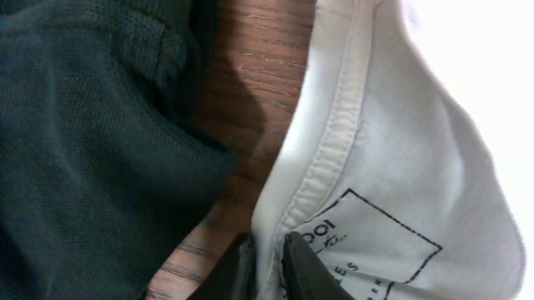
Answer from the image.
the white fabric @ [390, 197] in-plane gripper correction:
4.3 cm to the right, 1.6 cm up
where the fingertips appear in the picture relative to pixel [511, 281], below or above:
above
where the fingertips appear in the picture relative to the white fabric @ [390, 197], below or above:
below
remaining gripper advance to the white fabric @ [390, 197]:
0.7 cm
